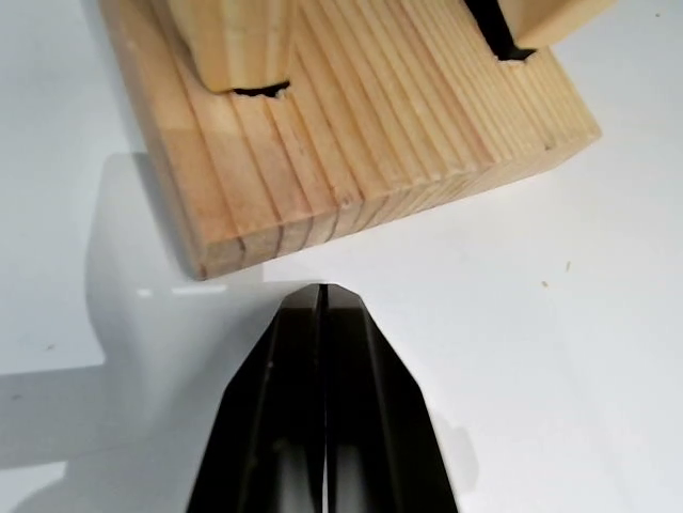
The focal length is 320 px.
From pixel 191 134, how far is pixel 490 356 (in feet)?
0.368

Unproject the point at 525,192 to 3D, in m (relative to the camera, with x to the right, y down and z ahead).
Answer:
(0.079, -0.034, 0.133)

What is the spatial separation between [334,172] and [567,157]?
0.111 metres

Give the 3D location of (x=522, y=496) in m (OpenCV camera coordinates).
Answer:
(0.060, 0.070, 0.102)

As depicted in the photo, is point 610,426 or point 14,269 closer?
point 14,269

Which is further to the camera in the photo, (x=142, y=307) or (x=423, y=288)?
(x=423, y=288)

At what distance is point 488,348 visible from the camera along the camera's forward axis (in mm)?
112

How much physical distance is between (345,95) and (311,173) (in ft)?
0.096

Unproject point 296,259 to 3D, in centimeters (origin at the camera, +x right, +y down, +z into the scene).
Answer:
(-1.2, -0.5, 10.2)

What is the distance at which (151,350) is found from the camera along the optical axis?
8.6 centimetres

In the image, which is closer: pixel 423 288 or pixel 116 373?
pixel 116 373

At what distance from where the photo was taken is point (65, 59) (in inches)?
3.88

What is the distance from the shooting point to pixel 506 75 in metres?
0.116

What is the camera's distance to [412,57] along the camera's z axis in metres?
0.106

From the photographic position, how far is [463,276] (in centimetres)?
11.6

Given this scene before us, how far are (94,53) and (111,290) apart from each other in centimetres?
7.7

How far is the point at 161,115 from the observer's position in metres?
0.076

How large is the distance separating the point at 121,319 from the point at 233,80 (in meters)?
0.067

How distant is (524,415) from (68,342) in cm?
13.7

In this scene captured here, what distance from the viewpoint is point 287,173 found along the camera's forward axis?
0.082 m

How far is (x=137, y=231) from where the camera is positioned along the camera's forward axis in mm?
92
